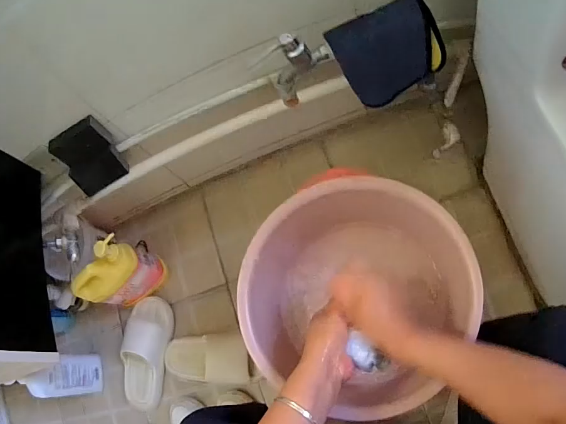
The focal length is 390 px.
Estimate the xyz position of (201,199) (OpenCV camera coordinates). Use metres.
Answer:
(-0.193, -0.032, 0.906)

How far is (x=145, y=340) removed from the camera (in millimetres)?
763

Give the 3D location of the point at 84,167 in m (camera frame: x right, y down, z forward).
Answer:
(-0.366, -0.088, 0.638)

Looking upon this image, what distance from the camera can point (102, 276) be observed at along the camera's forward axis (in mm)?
666

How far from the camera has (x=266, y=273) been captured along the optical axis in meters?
0.535

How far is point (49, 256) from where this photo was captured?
774mm

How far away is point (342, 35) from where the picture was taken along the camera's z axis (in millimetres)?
433

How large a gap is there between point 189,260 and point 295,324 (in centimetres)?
37.9

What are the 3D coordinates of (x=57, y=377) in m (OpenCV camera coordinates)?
(-0.493, 0.337, 0.666)

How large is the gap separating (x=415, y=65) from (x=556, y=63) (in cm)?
19.1

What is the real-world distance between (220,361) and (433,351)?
1.585 feet

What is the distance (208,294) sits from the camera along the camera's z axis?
2.676 feet

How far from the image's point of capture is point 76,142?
0.613 metres

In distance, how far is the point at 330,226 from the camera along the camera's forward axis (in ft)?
2.034

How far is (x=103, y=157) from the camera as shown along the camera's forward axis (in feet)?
2.094

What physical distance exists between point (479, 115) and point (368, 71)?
0.419 m

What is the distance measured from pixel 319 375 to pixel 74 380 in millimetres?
639
